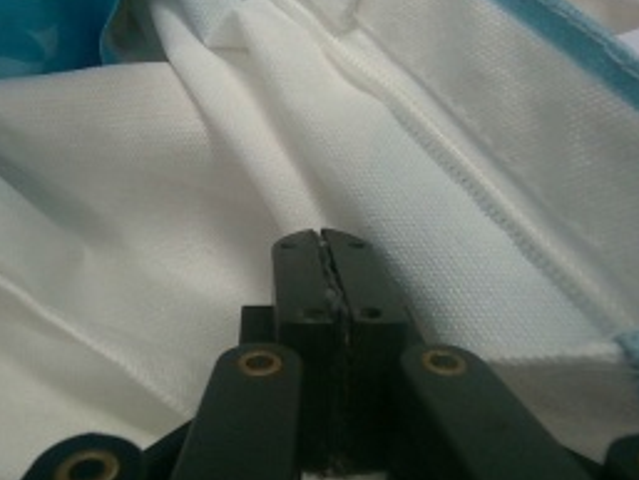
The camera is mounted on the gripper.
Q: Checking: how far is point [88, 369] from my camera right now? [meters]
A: Looks like 0.110m.
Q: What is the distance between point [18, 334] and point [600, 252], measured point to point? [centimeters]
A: Roughly 11.7cm.
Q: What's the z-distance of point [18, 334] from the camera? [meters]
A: Looks like 0.111m.
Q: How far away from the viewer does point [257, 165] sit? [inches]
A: Roughly 4.3in.
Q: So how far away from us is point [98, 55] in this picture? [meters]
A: Maybe 0.138m.
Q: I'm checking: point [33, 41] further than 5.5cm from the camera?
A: yes
